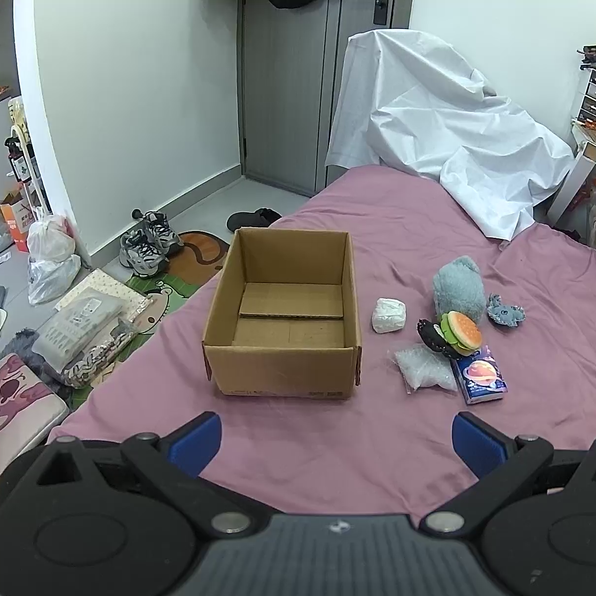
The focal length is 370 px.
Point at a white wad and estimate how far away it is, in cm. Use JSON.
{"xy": [388, 316], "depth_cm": 46.0}
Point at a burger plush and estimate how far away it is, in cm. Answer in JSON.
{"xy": [463, 331], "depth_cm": 40.3}
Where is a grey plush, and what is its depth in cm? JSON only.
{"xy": [458, 290], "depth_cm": 44.0}
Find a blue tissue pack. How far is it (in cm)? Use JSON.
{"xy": [482, 376], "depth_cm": 40.2}
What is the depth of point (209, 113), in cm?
132.1
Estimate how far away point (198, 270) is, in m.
1.199
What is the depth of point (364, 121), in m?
0.853
